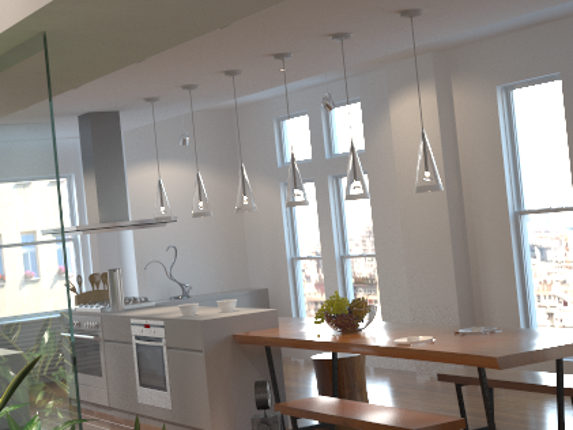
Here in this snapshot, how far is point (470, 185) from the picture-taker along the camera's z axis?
9.77 meters

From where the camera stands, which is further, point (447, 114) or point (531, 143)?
point (447, 114)

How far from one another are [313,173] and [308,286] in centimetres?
122

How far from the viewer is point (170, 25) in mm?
4710

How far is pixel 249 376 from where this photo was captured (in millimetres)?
8438

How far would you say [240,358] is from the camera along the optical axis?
331 inches

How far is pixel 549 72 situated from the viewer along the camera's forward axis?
884 centimetres

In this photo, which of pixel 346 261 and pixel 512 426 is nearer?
pixel 512 426

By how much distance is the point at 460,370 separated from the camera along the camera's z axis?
773 centimetres

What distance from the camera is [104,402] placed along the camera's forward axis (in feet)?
33.0

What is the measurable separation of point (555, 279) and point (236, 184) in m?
5.02

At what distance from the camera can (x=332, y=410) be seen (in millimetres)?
6714

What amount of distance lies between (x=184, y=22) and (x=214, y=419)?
13.8 ft

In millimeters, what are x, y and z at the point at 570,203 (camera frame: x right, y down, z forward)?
(2120, -86, 8931)

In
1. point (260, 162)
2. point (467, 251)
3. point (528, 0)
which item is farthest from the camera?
point (260, 162)

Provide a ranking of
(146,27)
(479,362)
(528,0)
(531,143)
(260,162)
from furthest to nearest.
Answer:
(260,162) > (531,143) > (528,0) > (479,362) > (146,27)

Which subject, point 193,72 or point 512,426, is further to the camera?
point 193,72

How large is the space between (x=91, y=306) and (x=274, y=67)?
10.0ft

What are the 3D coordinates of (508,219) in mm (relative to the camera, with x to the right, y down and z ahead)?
(1736, 37, 9396)

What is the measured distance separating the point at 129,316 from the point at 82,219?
12.4 ft

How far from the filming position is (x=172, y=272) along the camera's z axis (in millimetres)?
12890

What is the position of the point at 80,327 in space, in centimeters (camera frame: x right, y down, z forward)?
(-175, 96, 1040)

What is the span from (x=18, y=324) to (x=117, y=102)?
190 inches
